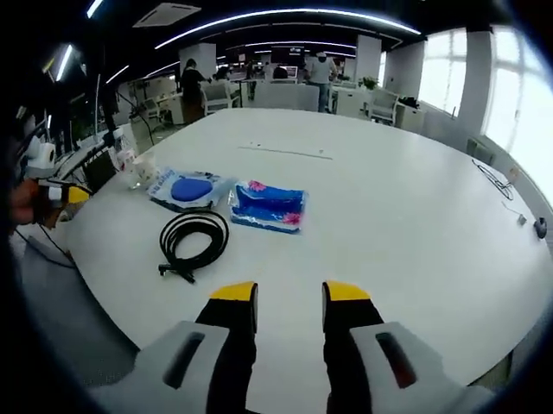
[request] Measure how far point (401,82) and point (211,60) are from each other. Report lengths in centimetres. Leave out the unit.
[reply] 459.6
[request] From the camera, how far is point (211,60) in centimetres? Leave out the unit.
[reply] 293.5
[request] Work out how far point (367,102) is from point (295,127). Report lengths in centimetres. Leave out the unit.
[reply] 270.4
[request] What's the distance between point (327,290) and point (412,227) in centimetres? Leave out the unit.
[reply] 31.3
